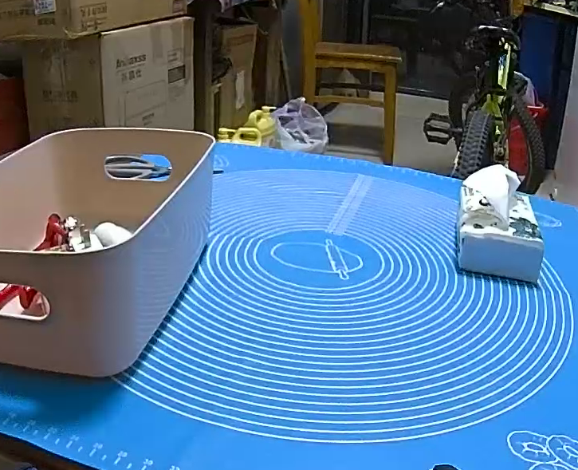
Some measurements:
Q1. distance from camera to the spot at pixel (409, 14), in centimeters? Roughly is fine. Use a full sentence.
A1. Relative to the camera, the spot at pixel (409, 14) sits at a depth of 331 centimeters.

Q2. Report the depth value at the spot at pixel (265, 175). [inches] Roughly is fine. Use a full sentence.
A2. Relative to the camera, the spot at pixel (265, 175) sits at a depth of 34 inches.

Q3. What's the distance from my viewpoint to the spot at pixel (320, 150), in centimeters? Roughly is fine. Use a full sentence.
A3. Measured from the camera, the spot at pixel (320, 150) is 221 centimeters away.

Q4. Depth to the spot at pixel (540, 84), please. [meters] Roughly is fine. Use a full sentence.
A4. In this image, the depth of the spot at pixel (540, 84) is roughly 2.32 meters.

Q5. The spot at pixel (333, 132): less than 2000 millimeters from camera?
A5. nope

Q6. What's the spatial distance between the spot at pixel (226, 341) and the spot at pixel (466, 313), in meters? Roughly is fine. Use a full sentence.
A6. The distance separating the spot at pixel (226, 341) and the spot at pixel (466, 313) is roughly 0.23 meters.

